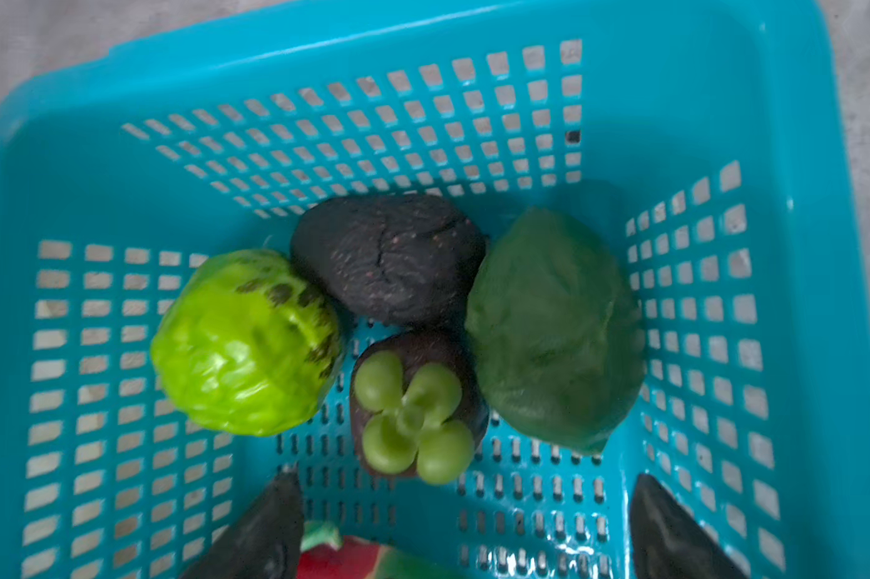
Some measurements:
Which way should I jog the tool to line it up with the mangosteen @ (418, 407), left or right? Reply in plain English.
With the gripper as reference, the mangosteen @ (418, 407) sits to the left.
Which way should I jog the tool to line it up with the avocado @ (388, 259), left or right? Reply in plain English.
With the gripper as reference, the avocado @ (388, 259) sits to the left.
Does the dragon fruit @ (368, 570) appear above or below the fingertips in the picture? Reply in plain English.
In the picture, the dragon fruit @ (368, 570) is below the fingertips.
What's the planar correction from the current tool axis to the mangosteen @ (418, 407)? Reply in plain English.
Aligning the claw with the mangosteen @ (418, 407) in the gripper frame takes 2.2 cm to the left and 3.1 cm down.
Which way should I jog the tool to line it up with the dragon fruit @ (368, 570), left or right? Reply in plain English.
With the gripper as reference, the dragon fruit @ (368, 570) sits to the left.
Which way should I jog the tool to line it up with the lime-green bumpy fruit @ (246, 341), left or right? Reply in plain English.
With the gripper as reference, the lime-green bumpy fruit @ (246, 341) sits to the left.
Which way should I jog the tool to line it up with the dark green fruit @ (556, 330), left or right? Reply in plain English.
With the gripper as reference, the dark green fruit @ (556, 330) sits to the right.
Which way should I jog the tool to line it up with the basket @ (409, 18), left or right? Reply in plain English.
With the gripper as reference, the basket @ (409, 18) sits to the left.
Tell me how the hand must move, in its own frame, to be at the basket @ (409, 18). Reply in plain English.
The TCP reaches the basket @ (409, 18) after a tool-frame translation of 1.9 cm to the left, 8.7 cm up and 6.5 cm forward.
